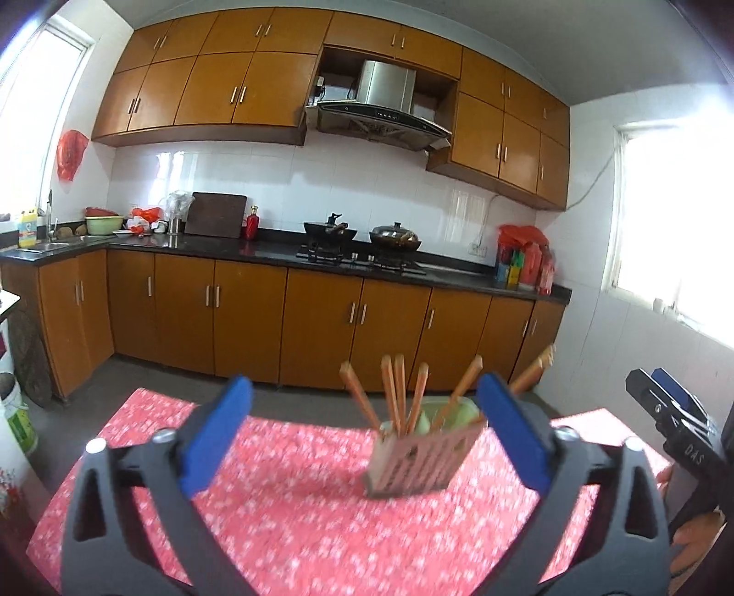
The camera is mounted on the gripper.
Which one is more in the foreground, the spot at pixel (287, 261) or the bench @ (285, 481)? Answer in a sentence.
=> Of the spot at pixel (287, 261) and the bench @ (285, 481), the one in front from the camera's view is the bench @ (285, 481).
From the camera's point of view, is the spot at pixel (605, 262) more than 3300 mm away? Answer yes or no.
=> No.
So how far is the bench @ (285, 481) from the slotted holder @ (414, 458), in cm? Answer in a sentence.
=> Measured point to point, the bench @ (285, 481) and the slotted holder @ (414, 458) are 18.5 cm apart.
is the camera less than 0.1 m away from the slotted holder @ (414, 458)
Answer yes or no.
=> No.
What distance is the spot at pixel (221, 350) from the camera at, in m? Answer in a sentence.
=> Relative to the camera, the spot at pixel (221, 350) sits at a depth of 1.380 m.
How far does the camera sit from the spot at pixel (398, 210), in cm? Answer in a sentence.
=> The depth of the spot at pixel (398, 210) is 191.5 cm.
